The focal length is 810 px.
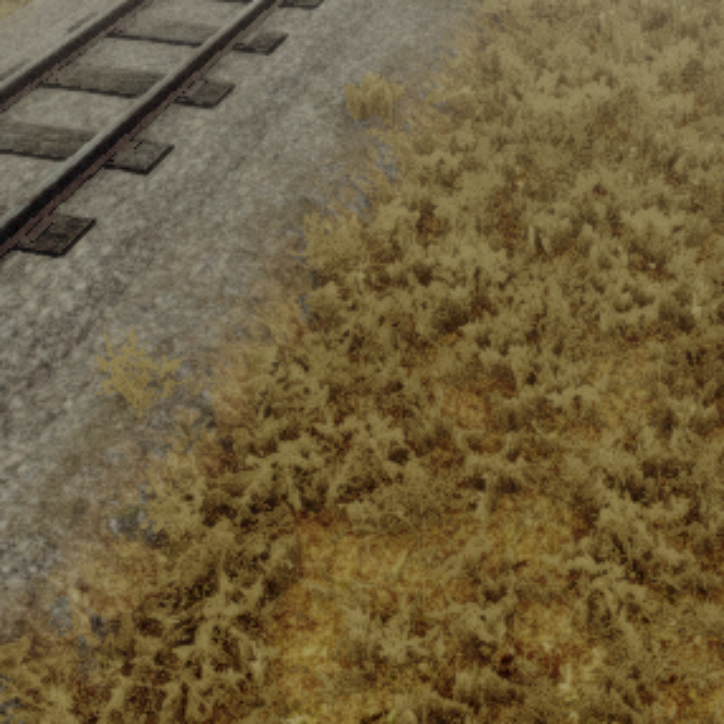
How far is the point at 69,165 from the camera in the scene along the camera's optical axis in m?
7.22

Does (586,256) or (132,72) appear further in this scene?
(132,72)

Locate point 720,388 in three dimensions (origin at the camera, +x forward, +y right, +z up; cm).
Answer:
(548, 256, -20)

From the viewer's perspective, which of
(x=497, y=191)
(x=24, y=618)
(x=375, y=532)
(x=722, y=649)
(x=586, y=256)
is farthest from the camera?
(x=497, y=191)

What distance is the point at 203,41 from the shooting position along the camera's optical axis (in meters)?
8.84

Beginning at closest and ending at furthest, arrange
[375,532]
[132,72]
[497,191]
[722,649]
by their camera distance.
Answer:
1. [722,649]
2. [375,532]
3. [497,191]
4. [132,72]

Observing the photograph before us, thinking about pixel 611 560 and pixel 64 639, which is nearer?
pixel 611 560

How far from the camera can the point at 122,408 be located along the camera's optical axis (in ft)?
19.2

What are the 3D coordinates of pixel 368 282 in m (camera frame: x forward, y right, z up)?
(6.88, 0.09, 0.68)

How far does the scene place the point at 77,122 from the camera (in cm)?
815

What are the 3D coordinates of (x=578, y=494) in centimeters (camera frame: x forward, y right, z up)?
(514, 140, -84)

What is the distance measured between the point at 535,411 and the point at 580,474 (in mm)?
856

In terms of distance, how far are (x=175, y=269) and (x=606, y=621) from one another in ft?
13.5

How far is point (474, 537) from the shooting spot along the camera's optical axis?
17.4 ft

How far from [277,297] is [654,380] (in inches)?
115

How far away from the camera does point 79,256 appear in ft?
22.2

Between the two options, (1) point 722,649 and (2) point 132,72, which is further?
(2) point 132,72

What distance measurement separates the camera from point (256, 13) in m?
8.98

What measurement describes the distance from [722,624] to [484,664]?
1.35 metres

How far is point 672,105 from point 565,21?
2.30 m

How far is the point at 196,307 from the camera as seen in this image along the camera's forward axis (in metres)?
6.38

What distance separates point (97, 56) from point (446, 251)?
480cm

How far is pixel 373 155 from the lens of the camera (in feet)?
24.6
